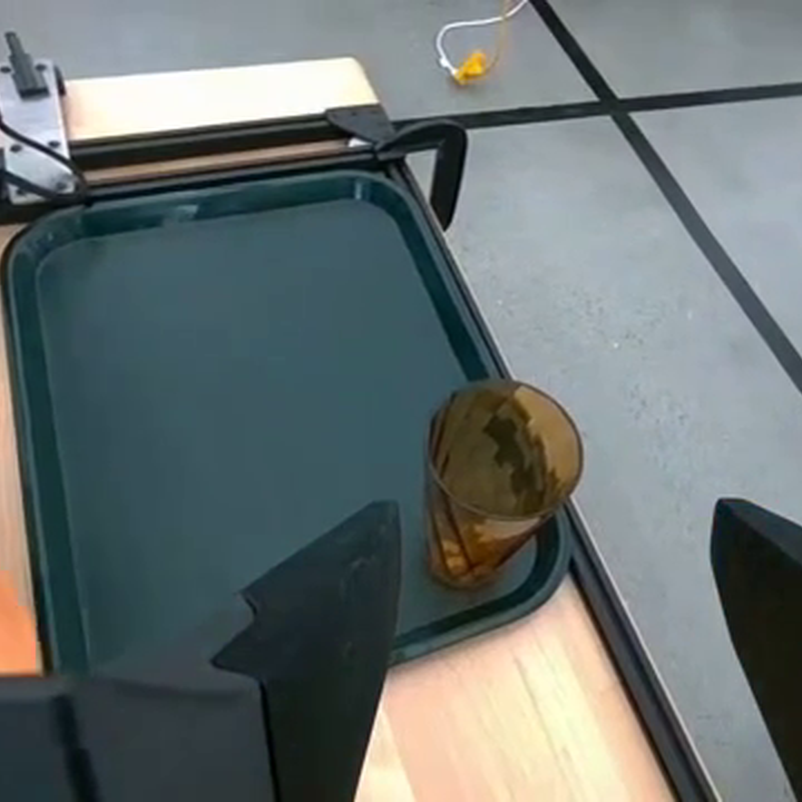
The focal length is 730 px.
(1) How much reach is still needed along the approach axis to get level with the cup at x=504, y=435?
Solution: 311 millimetres.
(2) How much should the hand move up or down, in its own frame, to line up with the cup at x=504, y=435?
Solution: 117 millimetres down.
